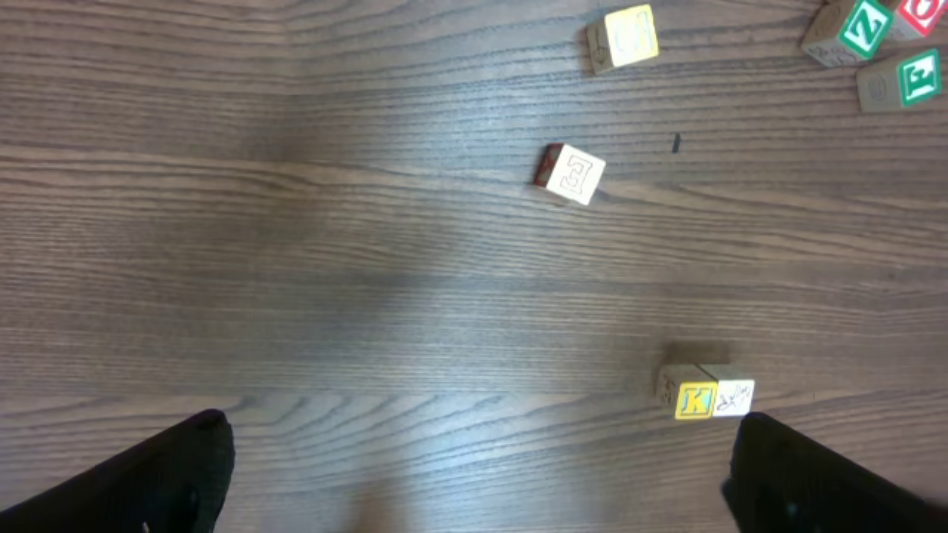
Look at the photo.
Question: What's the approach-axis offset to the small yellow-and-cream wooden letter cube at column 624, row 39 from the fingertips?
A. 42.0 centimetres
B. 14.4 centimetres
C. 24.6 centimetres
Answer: C

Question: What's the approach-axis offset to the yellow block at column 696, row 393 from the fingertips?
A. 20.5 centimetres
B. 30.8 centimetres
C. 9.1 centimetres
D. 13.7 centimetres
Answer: A

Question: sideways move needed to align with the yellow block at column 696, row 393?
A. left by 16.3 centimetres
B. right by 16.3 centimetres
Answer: B

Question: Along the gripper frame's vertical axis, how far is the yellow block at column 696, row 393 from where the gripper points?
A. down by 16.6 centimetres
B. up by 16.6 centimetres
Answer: A

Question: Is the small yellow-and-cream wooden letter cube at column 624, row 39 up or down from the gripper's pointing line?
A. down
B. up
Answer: B

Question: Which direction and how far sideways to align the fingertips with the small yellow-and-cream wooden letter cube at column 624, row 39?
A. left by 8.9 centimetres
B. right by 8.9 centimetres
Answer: B

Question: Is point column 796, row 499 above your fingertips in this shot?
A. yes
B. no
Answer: B

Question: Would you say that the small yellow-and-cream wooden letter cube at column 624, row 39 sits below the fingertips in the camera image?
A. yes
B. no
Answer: B

